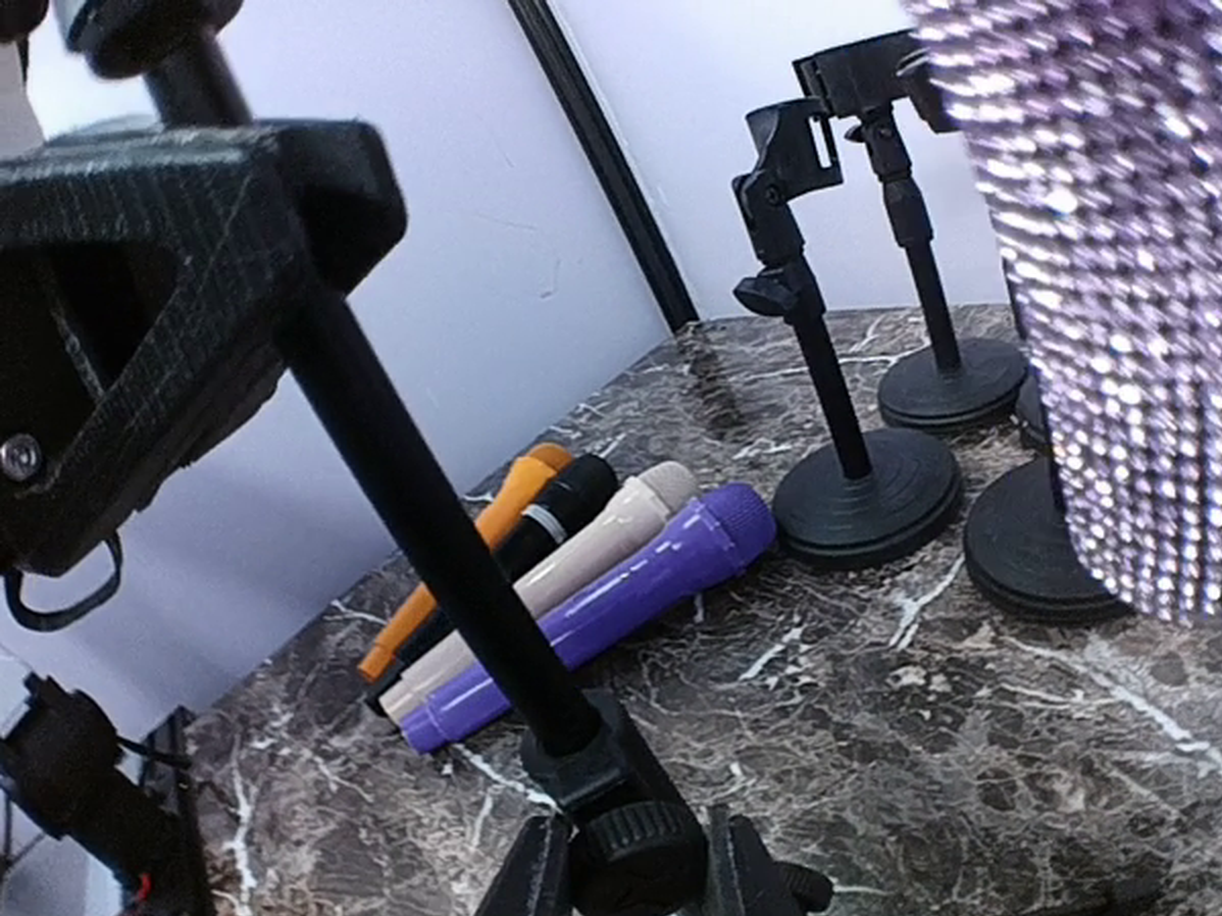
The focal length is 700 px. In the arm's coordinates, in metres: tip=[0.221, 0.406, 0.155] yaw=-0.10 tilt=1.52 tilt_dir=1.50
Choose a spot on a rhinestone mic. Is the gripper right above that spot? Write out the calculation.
Rhinestone mic: pixel (1072, 143)
Going straight down, the gripper lands at: (636, 845)
Error right in the image ≈ 0.065 m
Error up in the image ≈ -0.012 m (measured in the arm's xy plane; from this camera angle, the point appears above the landing spot)
Image right, in the arm's axes = (cos(yaw), sin(yaw)) = (cos(-0.10), sin(-0.10)) = (0.995, -0.100)
Image up, in the arm's axes = (-sin(yaw), cos(yaw)) = (0.100, 0.995)
Move = error right * image right + error up * image up = 0.065 * (0.995, -0.100) + (-0.012) * (0.100, 0.995) = (0.063, -0.018) m
New position = tip + move = (0.221, 0.406) + (0.063, -0.018) = (0.284, 0.388) m
Length of the move = sqrt(0.063^2 + (-0.018)^2) = 0.066 m
Lined up (within 0.02 m)? 0.066 >= 0.02, so no
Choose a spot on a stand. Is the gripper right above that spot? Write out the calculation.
Stand: pixel (872, 494)
Going straight down, the gripper lands at: (636, 845)
Error right in the image ≈ 0.081 m
Error up in the image ≈ 0.256 m
Image right, in the arm's axes = (cos(yaw), sin(yaw)) = (cos(-0.10), sin(-0.10)) = (0.995, -0.100)
Image up, in the arm's axes = (-sin(yaw), cos(yaw)) = (0.100, 0.995)
Move = error right * image right + error up * image up = 0.081 * (0.995, -0.100) + 0.256 * (0.100, 0.995) = (0.106, 0.247) m
New position = tip + move = (0.221, 0.406) + (0.106, 0.247) = (0.327, 0.653) m
Length of the move = sqrt(0.106^2 + 0.247^2) = 0.269 m
Lined up (within 0.02 m)? 0.269 >= 0.02, so no
